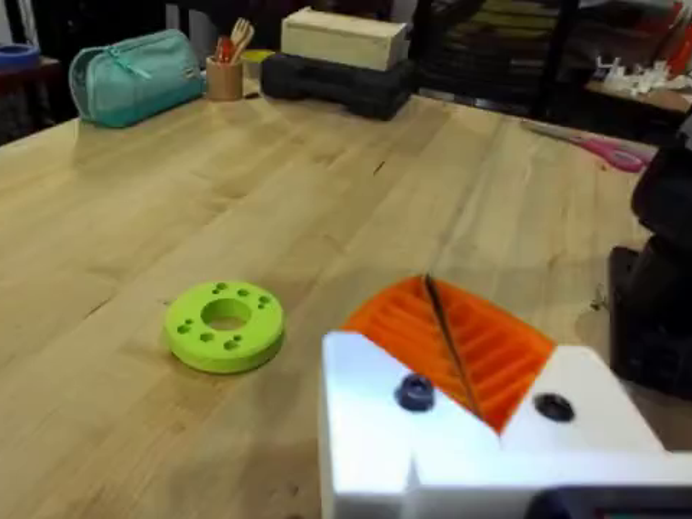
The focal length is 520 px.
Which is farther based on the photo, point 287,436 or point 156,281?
point 156,281

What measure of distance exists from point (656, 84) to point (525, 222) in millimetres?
1512

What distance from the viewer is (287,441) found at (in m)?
0.33

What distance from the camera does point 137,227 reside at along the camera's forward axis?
1.655 ft

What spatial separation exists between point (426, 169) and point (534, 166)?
0.529 feet

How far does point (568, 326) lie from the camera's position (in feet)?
1.51

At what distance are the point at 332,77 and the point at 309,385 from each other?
604 millimetres

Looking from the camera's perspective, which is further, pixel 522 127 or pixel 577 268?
pixel 522 127

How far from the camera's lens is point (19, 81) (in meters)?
1.18

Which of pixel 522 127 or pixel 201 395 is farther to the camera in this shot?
pixel 522 127

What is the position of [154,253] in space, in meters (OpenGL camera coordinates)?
(-0.177, 0.006, -0.474)

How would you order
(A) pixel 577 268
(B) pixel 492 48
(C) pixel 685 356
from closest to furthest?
(C) pixel 685 356, (A) pixel 577 268, (B) pixel 492 48

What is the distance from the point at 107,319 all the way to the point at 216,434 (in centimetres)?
14.2

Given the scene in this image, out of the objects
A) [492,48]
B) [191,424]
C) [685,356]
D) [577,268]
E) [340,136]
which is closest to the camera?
[191,424]

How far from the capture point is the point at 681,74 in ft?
6.16

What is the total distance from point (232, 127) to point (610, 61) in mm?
1635

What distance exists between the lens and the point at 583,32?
1.88 meters

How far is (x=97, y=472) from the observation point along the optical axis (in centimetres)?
29.2

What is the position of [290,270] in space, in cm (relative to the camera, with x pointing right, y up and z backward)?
(-5.1, -1.0, -47.7)

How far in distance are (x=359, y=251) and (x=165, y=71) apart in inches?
17.61

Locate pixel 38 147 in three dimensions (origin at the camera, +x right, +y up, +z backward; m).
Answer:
(-0.382, 0.139, -0.622)

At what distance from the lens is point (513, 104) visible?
169.8cm

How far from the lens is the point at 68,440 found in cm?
30.5
